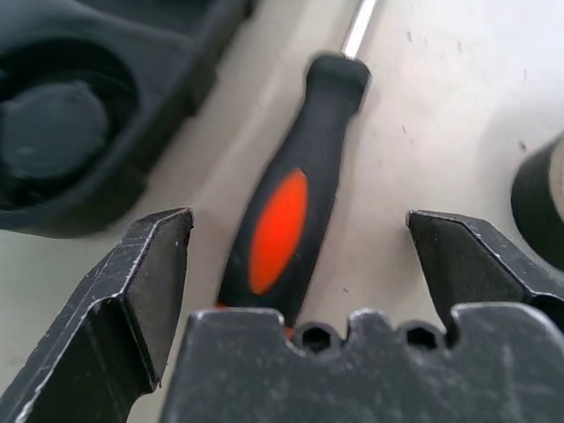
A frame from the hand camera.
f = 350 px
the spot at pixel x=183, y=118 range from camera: 0.111 meters.
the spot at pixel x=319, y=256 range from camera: 0.105 meters.
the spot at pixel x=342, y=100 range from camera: 0.112 meters.
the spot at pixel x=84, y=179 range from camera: 0.086 meters.
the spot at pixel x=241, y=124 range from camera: 0.118 meters.
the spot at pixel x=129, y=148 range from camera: 0.088 meters.
